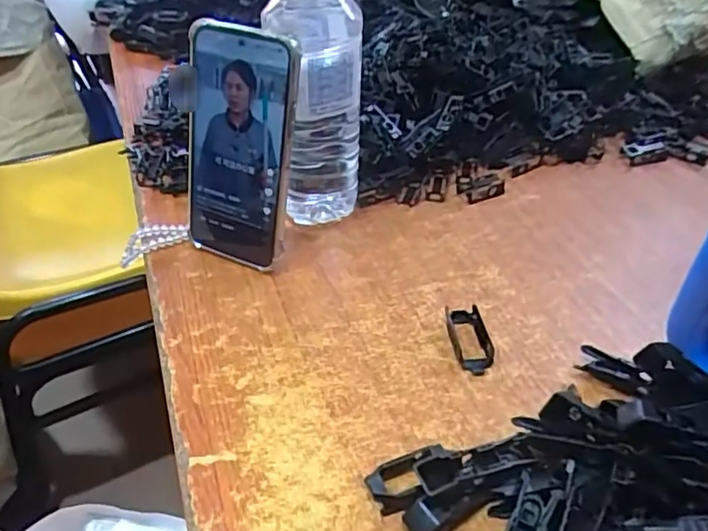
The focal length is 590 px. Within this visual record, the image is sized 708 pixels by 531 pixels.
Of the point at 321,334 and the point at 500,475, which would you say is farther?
the point at 321,334

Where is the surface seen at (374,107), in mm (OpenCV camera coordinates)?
(17, -143, 532)

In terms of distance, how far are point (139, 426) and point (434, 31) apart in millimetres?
805

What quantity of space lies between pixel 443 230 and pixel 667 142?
9.49 inches

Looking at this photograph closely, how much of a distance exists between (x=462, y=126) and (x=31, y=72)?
867mm

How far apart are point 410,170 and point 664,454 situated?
0.951 feet

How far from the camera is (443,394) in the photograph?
36.9 cm

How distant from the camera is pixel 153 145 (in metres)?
0.558

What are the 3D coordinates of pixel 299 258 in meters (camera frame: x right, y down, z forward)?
(-0.044, -0.005, 0.459)

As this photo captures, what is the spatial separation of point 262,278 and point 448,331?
0.465 ft

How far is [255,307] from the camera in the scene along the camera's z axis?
417 mm

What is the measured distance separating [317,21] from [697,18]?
427mm

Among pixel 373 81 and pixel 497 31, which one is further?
pixel 497 31

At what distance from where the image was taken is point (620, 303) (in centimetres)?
43.4

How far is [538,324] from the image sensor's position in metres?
0.416

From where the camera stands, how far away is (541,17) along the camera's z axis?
0.675m

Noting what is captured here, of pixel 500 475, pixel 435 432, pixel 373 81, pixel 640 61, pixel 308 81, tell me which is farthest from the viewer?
pixel 640 61

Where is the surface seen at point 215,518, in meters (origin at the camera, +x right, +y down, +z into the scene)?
(-0.074, 0.134, 0.304)

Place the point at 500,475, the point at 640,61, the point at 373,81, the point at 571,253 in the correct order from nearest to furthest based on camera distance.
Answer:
the point at 500,475, the point at 571,253, the point at 373,81, the point at 640,61

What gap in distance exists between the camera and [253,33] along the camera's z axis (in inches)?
14.63

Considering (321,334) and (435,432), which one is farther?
(321,334)

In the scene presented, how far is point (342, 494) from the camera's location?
12.55 inches

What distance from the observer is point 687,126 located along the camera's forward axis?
57.3 cm
